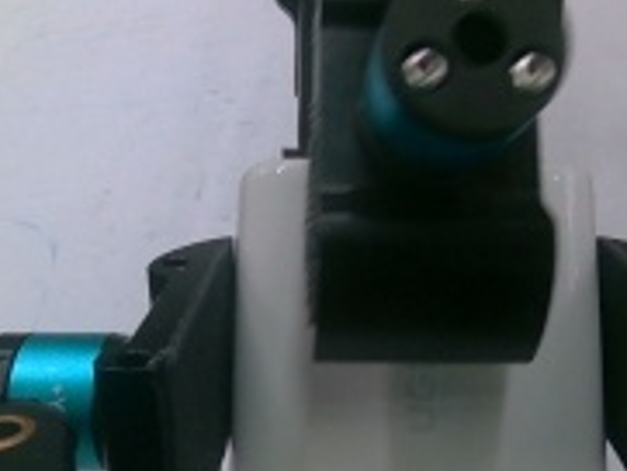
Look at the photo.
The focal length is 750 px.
### what is distance of the white USB charger at (417,462) to the camera
Round it.
about 9 centimetres

### Checking: how far is the spot at (60,25) from my camera right now? Round it.
about 45 centimetres

### Who's closer to the camera, the spot at (244,22) or the spot at (15,445)?
the spot at (15,445)

### Determine whether the spot at (493,167) is positioned at a distance of less than 15 centimetres from the camera. (Y/N)
Y

### Estimate how far from the lens the spot at (500,202) is. Round it.
about 8 centimetres

### Checking: how far is the spot at (538,15) from my camera right now? Round it.
about 7 centimetres

### What is the distance between the white USB charger at (417,462) and the spot at (244,22), measured point to point? Round it.
about 35 centimetres

### Is it more than 15 centimetres from the camera to the spot at (528,237)? (Y/N)
N

